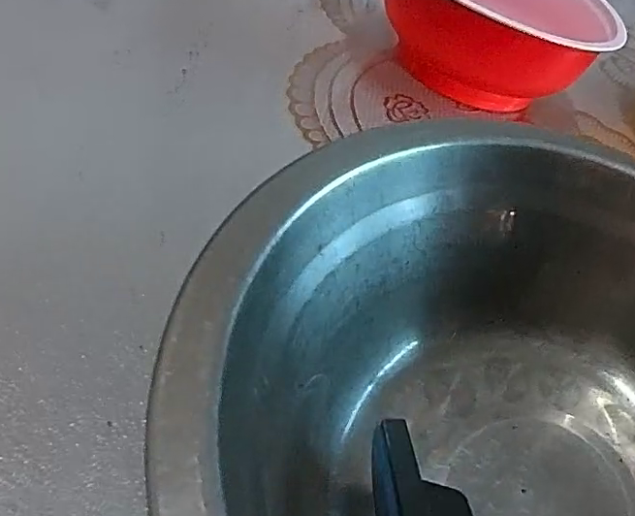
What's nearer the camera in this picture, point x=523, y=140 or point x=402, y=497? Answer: point x=402, y=497
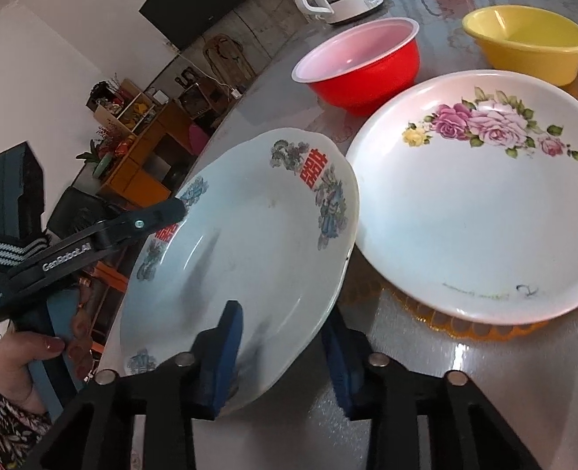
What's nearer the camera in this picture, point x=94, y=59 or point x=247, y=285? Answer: point x=247, y=285
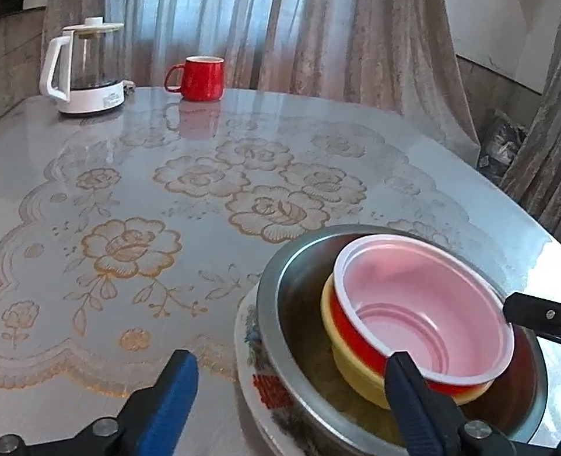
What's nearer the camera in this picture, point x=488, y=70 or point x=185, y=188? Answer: point x=185, y=188
